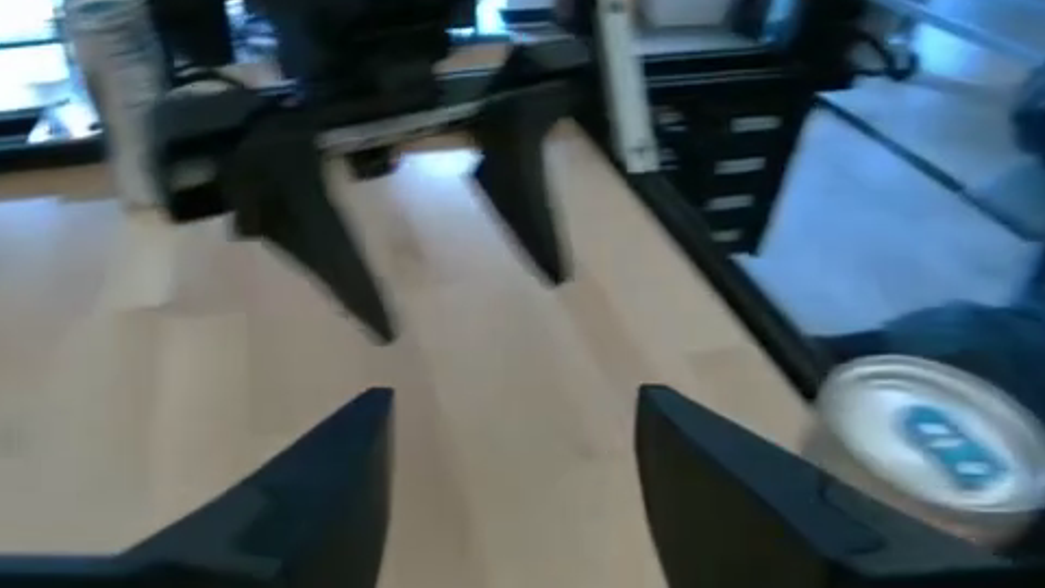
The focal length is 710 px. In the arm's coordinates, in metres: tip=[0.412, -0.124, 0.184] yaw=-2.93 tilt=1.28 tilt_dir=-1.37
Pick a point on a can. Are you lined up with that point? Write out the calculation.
Can: at (926, 438)
Going straight down, the gripper lands: below the picture
Gap right in the picture ≈ 0.114 m
Gap up in the picture ≈ 0.044 m
Picture right, in the arm's axes = (cos(yaw), sin(yaw)) = (cos(-2.93), sin(-2.93)) = (-0.978, -0.210)
Picture up, in the arm's axes = (-sin(yaw), cos(yaw)) = (0.210, -0.978)
Move = gap right × picture right + gap up × picture up = 0.114 × (-0.978, -0.210) + 0.044 × (0.210, -0.978) = (-0.102, -0.067) m
New position = tip + move = (0.412, -0.124) + (-0.102, -0.067) = (0.310, -0.191) m
Distance to move = √((-0.102)² + (-0.067)²) = 0.122 m
Lined up (within 0.02 m)? 0.122 ≥ 0.02, so no
